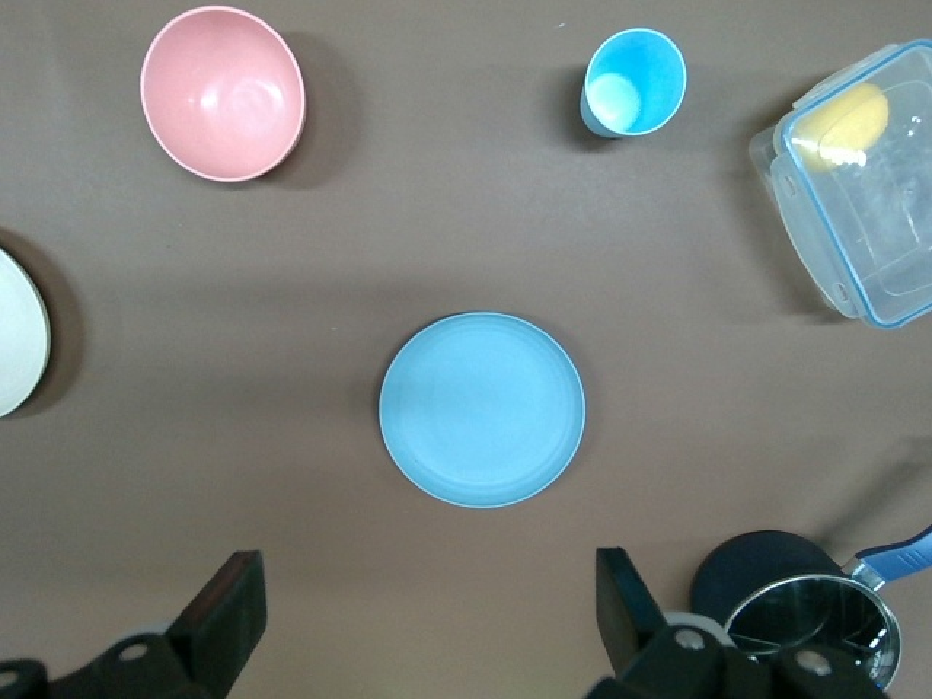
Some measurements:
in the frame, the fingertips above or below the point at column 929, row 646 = above
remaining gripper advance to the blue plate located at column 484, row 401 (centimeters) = 40.2
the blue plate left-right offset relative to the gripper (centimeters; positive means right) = +2.9
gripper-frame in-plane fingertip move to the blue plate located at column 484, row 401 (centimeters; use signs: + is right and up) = [+2.9, -3.7]
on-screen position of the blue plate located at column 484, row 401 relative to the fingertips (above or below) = above
